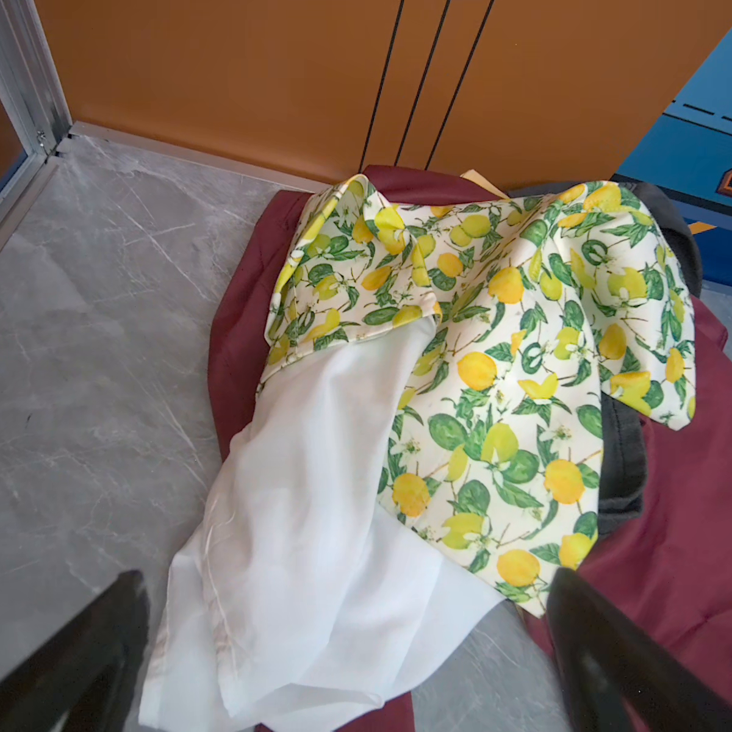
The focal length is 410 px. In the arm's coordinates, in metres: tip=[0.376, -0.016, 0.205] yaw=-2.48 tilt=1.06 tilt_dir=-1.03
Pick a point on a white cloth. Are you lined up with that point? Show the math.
White cloth: pixel (318, 608)
Going straight down, the gripper lands at: (293, 621)
Gap right in the picture ≈ 0.011 m
Gap up in the picture ≈ 0.004 m
Picture right, in the arm's axes = (cos(yaw), sin(yaw)) = (cos(-2.48), sin(-2.48)) = (-0.789, -0.614)
Picture up, in the arm's axes = (-sin(yaw), cos(yaw)) = (0.614, -0.789)
Move = gap right × picture right + gap up × picture up = 0.011 × (-0.789, -0.614) + 0.004 × (0.614, -0.789) = (-0.006, -0.010) m
New position = tip + move = (0.376, -0.016) + (-0.006, -0.010) = (0.370, -0.026) m
Distance to move = √((-0.006)² + (-0.010)²) = 0.012 m
Lined up (within 0.02 m)? 0.012 < 0.02, so yes
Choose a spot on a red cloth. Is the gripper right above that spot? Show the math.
Red cloth: pixel (704, 570)
Going straight down, the gripper lands at: (293, 621)
Gap right in the picture ≈ 0.298 m
Gap up in the picture ≈ 0.031 m
Picture right, in the arm's axes = (cos(yaw), sin(yaw)) = (cos(-2.48), sin(-2.48)) = (-0.789, -0.614)
Picture up, in the arm's axes = (-sin(yaw), cos(yaw)) = (0.614, -0.789)
Move = gap right × picture right + gap up × picture up = 0.298 × (-0.789, -0.614) + 0.031 × (0.614, -0.789) = (-0.216, -0.207) m
New position = tip + move = (0.376, -0.016) + (-0.216, -0.207) = (0.160, -0.223) m
Distance to move = √((-0.216)² + (-0.207)²) = 0.299 m
Lined up (within 0.02 m)? 0.299 ≥ 0.02, so no
